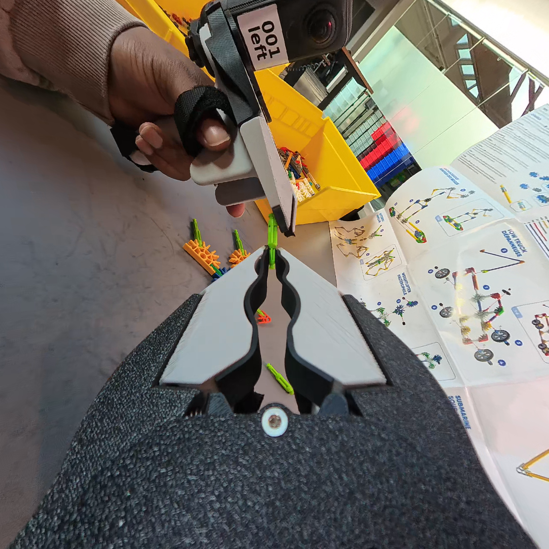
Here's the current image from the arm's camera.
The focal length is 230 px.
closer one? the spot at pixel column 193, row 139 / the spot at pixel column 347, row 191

The spot at pixel column 193, row 139 is nearer the lens.

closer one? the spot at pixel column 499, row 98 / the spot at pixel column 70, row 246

The spot at pixel column 70, row 246 is nearer the lens.

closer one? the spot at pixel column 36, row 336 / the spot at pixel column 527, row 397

The spot at pixel column 36, row 336 is nearer the lens.

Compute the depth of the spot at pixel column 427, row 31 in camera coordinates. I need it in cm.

The spot at pixel column 427, row 31 sits about 407 centimetres away.

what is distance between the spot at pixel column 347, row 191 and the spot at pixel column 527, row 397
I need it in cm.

My estimate is 31 centimetres.

